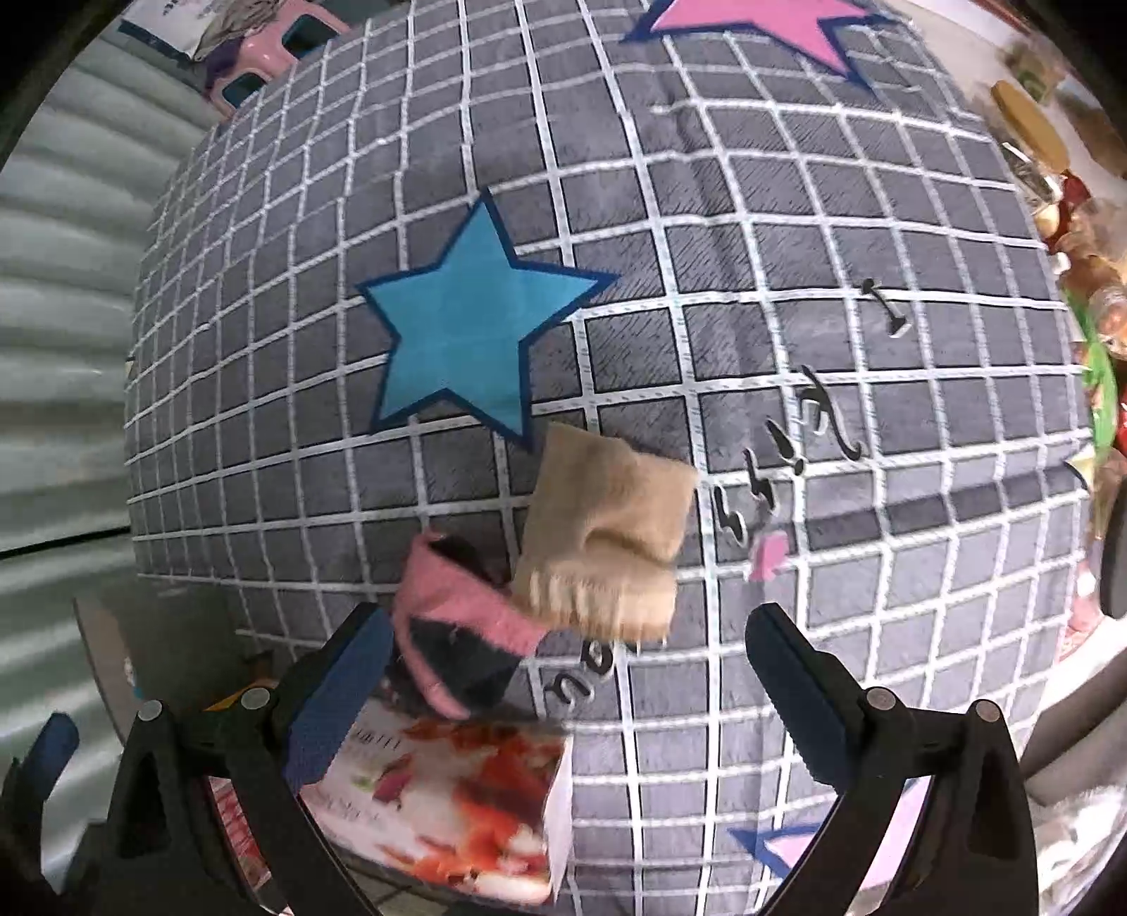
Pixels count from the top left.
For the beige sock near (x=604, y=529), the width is 5.5 centimeters.
